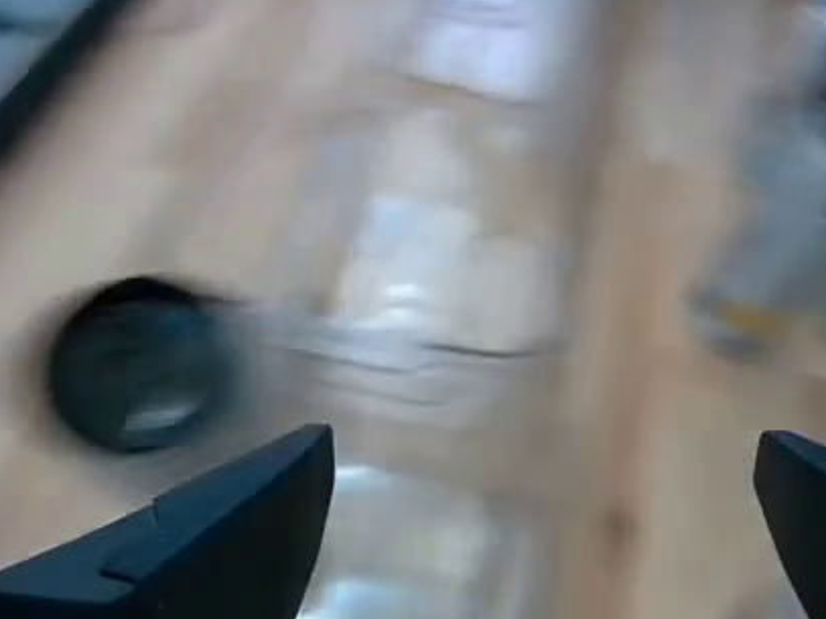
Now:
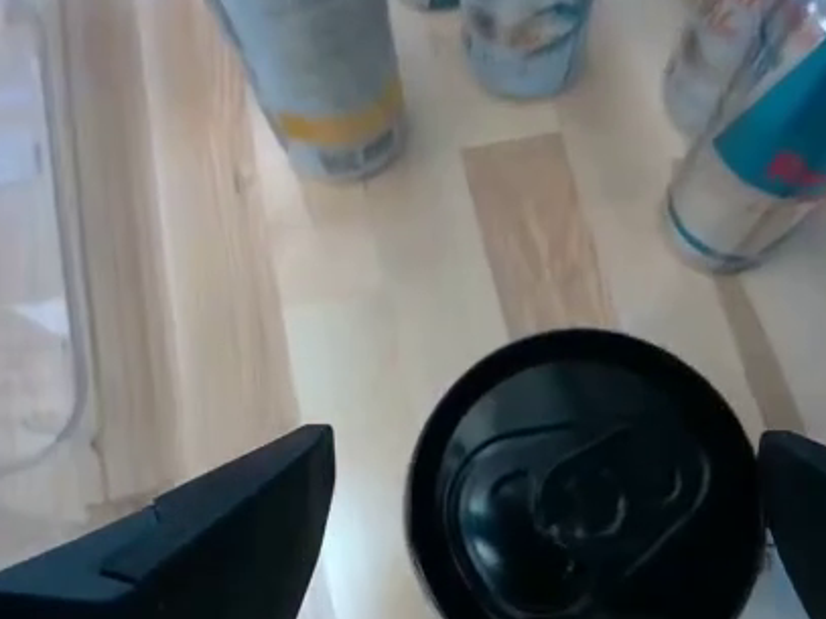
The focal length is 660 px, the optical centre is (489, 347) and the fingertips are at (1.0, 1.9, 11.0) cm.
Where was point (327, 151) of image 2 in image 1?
[730, 333]
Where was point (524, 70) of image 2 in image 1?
out of view
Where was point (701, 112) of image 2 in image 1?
out of view
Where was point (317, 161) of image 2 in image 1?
[719, 335]
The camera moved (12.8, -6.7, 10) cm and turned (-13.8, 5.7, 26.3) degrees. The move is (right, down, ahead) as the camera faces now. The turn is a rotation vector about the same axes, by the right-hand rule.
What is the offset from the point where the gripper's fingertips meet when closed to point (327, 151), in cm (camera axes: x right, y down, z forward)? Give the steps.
In image 1: (730, 333)
Lens distortion: small
Corrected for the turn = (730, 333) rotated by (13.8, -5.7, -26.3) degrees = (602, 83)
Parallax in x = 602 − 327 = 275 px
Pixels from centre = 602 − 489 = 113 px
Depth = (focal length × move right − pixels from centre × move ahead) / parallax = (660 × 12.8 − 113 × 10) / 275 = (8448 − 1130) / 275 = 7318 / 275 = 26.6 cm
Right of the camera = (x − centre x) × depth / focal length = (327 − 489) × 26.6 / 660 = -6.5 cm
Down from the camera = (y − centre y) × depth / focal length = (151 − 347) × 26.6 / 660 = -7.9 cm
From the fingertips = (right, down, depth) − fingertips = (-6.5, -7.9, 26.6) − (1.0, 1.9, 11.0) = (-7.5, -9.8, 15.6) cm
Between the fingers? no
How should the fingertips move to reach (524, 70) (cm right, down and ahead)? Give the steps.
In image 1: out of view, so can't triangulate
Depth ≈ 28.1 cm
Right of the camera = (x − centre x) × depth / focal length = (524 − 489) × 28.1 / 660 = 1.5 cm
Down from the camera = (y − centre y) × depth / focal length = (70 − 347) × 28.1 / 660 = -11.8 cm
From the fingertips = (right, down, depth) − fingertips = (1.5, -11.8, 28.1) − (1.0, 1.9, 11.0) = (0.5, -13.7, 17.1) cm
Between the fingers? no
